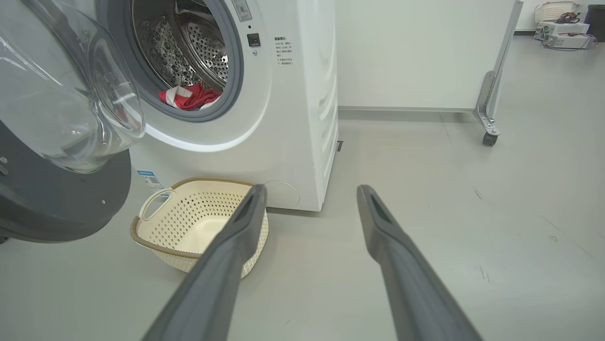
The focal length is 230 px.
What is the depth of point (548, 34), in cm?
186.2
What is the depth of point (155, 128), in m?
0.61
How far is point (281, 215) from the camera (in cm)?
71.1
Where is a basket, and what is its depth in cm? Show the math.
Pixel: (177, 231)
Endpoints: (155, 254), (209, 178)
Span in the image = √((209 − 155)² + (254 − 178)²) = 93 px
True span ≈ 23.7 cm
Distance from the camera = focal length × true span / span in the image = 230 × 23.7 / 93 = 58.6 cm
